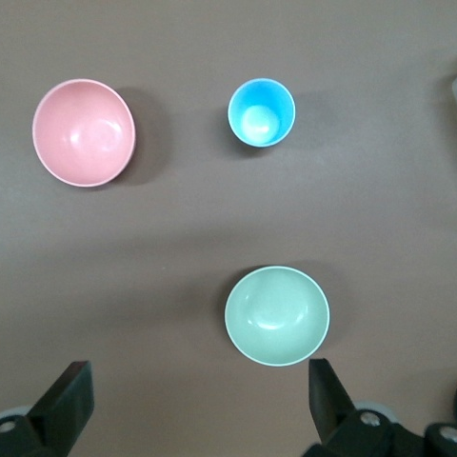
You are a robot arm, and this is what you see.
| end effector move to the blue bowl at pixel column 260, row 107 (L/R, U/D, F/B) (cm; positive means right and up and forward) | +6.0, +18.5, +35.5 |
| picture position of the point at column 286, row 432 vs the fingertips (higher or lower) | lower |
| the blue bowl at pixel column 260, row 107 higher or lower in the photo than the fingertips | higher |
